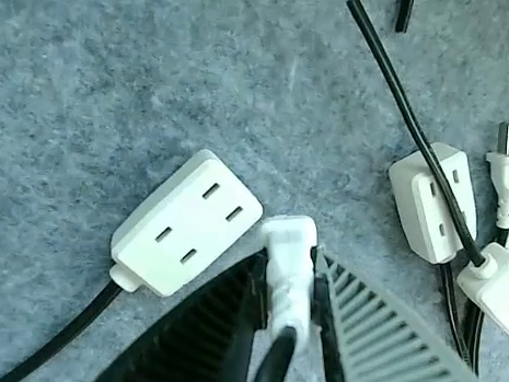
How long is it, the white outlet socket? In mm, please.
59
The white outlet socket is how far from the camera? In mm, please.
179
Does the white outlet socket fit in 20mm of space side to side?
no
Estimate depth: the grey worktop. In mm, please.
160
